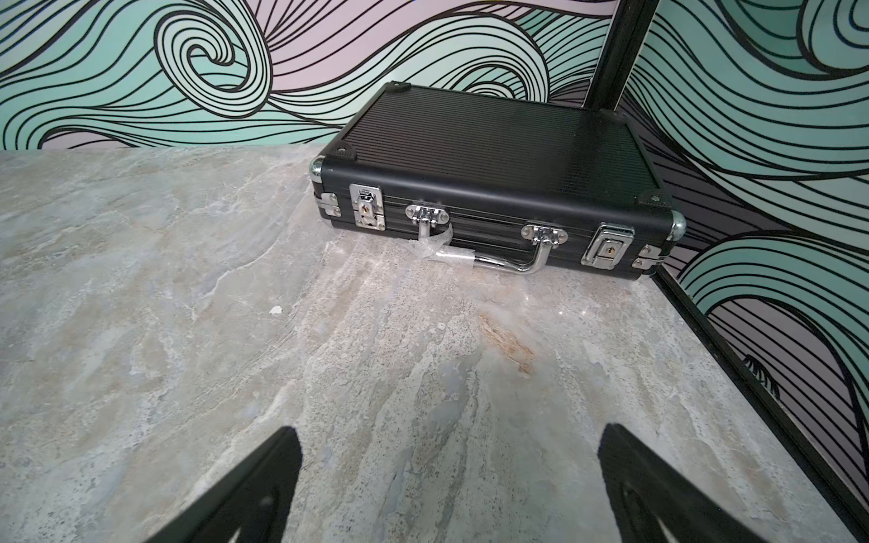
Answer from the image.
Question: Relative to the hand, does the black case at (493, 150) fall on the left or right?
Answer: Right

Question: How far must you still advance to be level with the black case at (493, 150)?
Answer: 237mm

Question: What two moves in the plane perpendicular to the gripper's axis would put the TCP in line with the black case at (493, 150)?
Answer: 48mm right, then 54mm up

